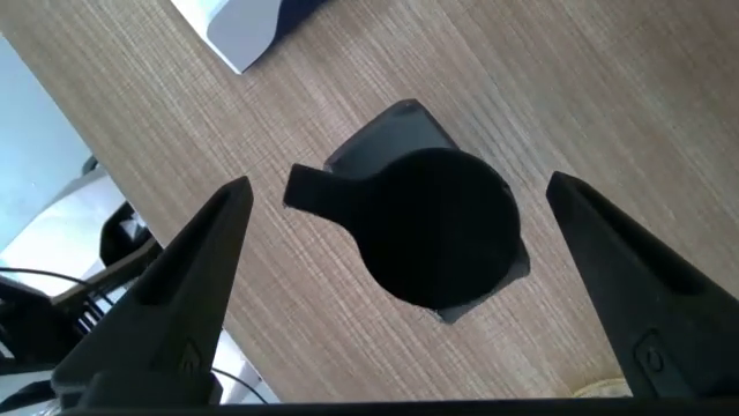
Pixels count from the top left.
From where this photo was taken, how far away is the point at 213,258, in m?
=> Close to 0.089 m.
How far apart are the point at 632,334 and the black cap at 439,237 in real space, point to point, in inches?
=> ~2.0 in
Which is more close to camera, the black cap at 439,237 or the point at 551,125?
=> the black cap at 439,237
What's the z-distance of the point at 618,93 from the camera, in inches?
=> Maybe 7.7 in.
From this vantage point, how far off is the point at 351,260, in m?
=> I'd say 0.212 m.
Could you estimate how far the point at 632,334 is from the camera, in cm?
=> That's 8.1 cm.
